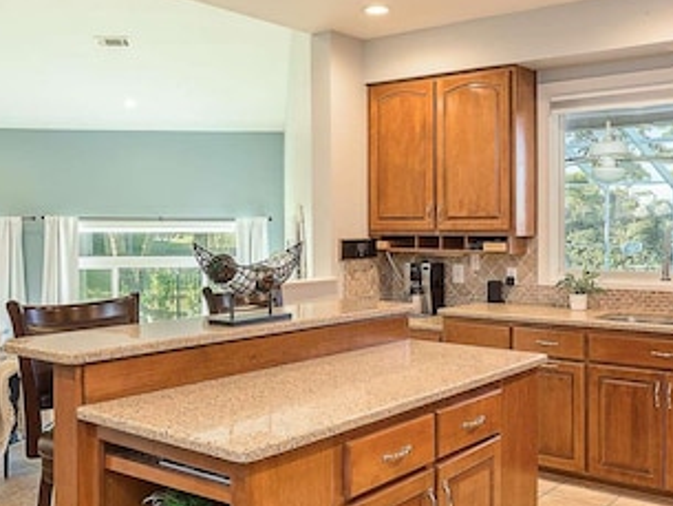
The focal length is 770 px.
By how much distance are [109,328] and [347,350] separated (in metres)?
0.85

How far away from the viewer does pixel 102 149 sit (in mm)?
8965

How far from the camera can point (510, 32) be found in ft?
14.7

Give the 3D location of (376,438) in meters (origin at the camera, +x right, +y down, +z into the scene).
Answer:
(0.10, 0.48, 1.94)

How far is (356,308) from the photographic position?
2986 millimetres

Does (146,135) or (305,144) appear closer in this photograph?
(305,144)

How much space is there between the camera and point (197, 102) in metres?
8.17

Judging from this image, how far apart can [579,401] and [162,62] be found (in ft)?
16.1

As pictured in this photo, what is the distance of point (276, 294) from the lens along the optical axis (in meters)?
2.68

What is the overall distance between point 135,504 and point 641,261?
3.43 meters

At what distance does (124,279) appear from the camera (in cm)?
904

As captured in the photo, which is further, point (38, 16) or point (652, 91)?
point (38, 16)

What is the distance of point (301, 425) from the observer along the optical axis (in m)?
1.77

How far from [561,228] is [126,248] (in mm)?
5745

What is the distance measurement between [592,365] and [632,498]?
2.30 feet

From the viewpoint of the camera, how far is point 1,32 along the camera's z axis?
6528 millimetres

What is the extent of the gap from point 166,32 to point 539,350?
13.6 feet

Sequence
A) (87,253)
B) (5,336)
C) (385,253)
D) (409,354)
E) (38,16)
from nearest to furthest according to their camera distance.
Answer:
1. (409,354)
2. (385,253)
3. (38,16)
4. (5,336)
5. (87,253)

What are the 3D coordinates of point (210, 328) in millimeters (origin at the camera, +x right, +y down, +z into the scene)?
(-393, 238, 2407)

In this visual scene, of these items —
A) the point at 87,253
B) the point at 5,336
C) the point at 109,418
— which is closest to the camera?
the point at 109,418

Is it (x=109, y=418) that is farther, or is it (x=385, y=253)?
(x=385, y=253)

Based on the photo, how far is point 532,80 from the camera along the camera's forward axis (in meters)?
4.69

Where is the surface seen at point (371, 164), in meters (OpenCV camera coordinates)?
(0.24, -0.58, 5.11)
